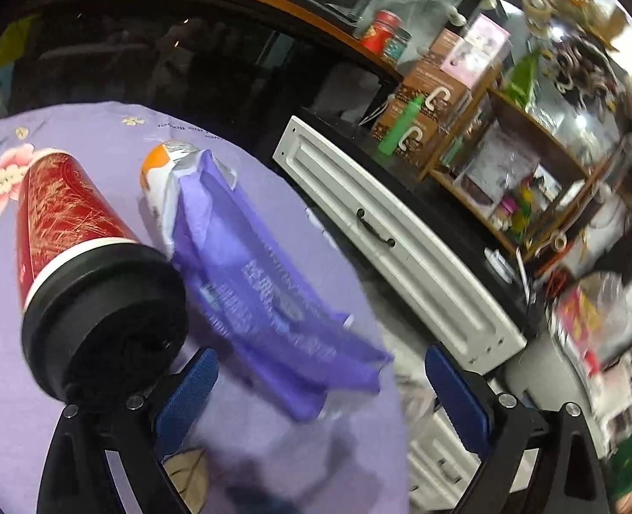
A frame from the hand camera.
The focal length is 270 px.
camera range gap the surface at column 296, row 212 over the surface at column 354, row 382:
0.184 m
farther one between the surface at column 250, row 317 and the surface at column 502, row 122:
The surface at column 502, row 122
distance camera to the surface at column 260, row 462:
0.114 m
